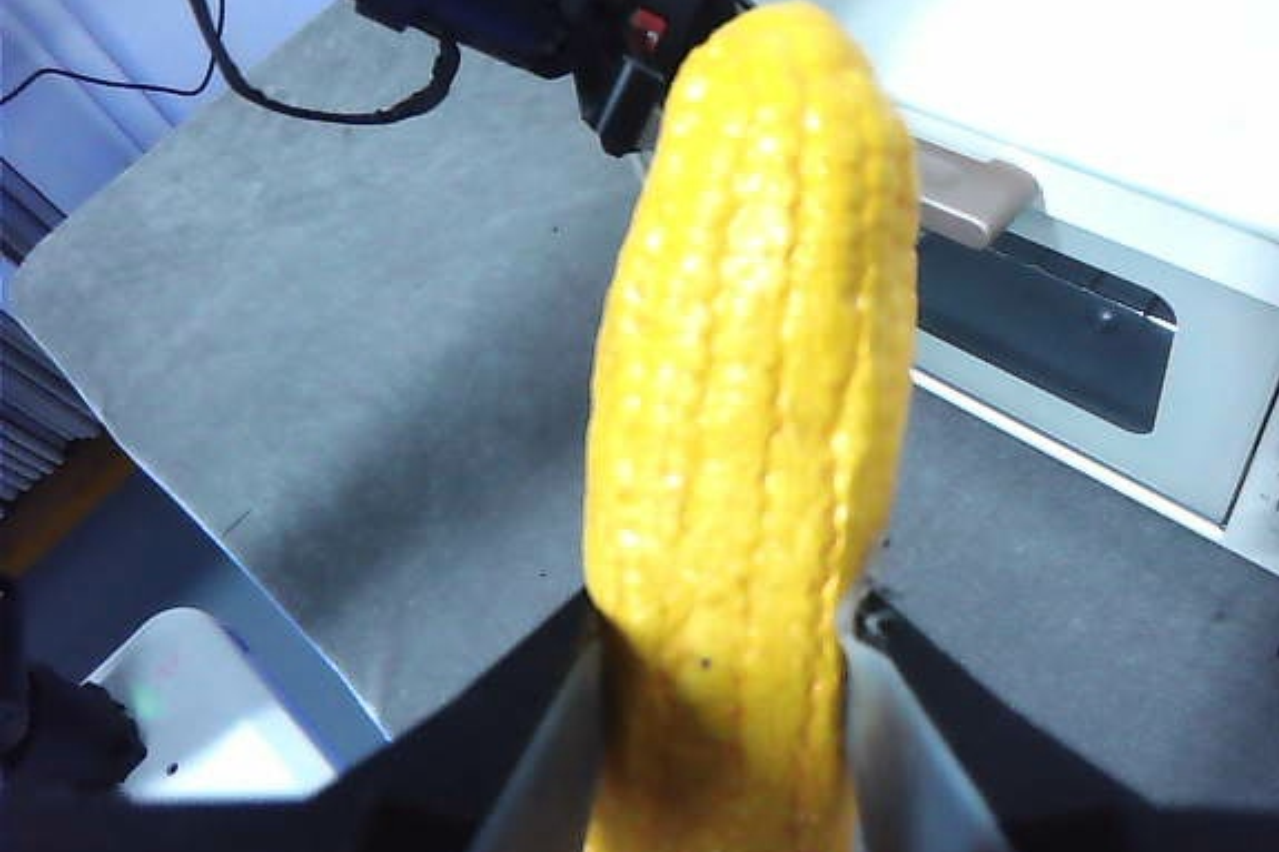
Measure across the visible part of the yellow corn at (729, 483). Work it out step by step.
Physical span ≈ 3.6 cm
Opposite edges: (586, 470), (891, 499)
Span in the image = sqrt((891 - 586)^2 + (499 - 470)^2) = 306 px
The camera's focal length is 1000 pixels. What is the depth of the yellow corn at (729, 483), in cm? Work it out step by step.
Depth = focal length * physical span / span in the image = 1000 * 3.6 / 306 = 11.8 cm
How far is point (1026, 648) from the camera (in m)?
0.419
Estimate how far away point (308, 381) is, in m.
0.590
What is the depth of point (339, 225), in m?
0.656
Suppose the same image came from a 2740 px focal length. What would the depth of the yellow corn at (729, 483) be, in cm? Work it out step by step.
Depth = focal length * physical span / span in the image = 2740 * 3.6 / 306 = 32.2 cm
